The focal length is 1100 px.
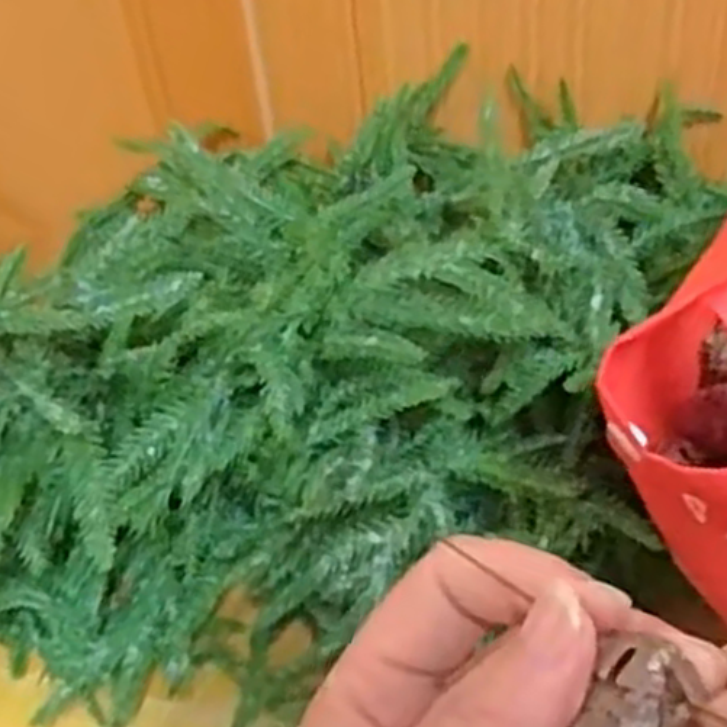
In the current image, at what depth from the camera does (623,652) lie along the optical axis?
0.184 m

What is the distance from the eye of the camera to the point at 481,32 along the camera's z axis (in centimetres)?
54.3

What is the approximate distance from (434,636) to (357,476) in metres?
0.171

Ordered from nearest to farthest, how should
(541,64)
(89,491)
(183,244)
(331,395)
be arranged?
(89,491) → (331,395) → (183,244) → (541,64)

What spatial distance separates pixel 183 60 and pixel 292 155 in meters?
0.108

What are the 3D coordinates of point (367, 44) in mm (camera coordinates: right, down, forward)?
(2, -165, 560)

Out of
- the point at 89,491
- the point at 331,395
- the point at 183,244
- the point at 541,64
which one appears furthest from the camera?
the point at 541,64

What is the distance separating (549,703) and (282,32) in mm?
454

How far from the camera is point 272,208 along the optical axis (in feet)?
1.617

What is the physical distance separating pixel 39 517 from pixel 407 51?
0.297 metres

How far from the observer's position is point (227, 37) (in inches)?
23.74

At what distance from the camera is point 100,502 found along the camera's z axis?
376 mm

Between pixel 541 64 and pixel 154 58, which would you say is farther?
pixel 154 58

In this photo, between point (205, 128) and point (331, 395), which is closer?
point (331, 395)

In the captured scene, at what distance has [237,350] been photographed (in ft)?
1.390

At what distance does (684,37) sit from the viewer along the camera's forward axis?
521 mm

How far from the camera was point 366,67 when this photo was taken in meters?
0.569

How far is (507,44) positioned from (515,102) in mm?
32

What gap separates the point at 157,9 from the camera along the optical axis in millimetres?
589

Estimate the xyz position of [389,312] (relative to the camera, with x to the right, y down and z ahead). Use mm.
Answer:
(10, -19, 411)

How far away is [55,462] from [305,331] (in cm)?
10.3

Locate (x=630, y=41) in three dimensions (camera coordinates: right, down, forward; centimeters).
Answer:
(13.1, -15.8, 53.0)

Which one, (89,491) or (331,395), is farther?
(331,395)
